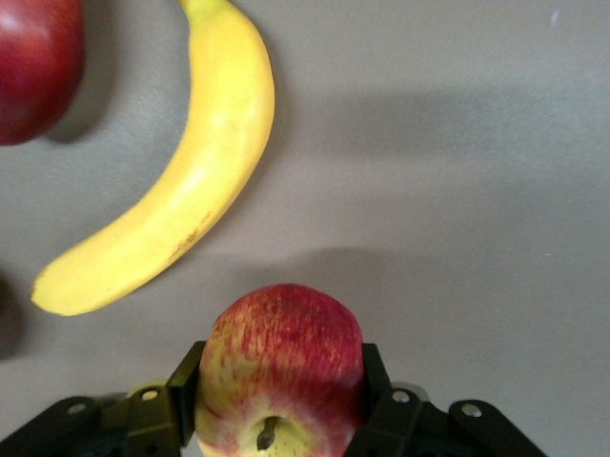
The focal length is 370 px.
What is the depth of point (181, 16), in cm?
18.3
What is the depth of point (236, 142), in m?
0.164
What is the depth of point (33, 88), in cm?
15.3
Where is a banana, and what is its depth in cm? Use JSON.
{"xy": [232, 102], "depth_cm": 16.0}
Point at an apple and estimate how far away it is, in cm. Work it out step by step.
Pixel: (280, 386)
Edge pixels: (199, 370), (363, 370)
Span in the image = 363 - 199 = 164 px
Physical span ≈ 5.7 cm
Distance = focal length × physical span / span in the image = 370 × 5.7 / 164 = 12.9 cm
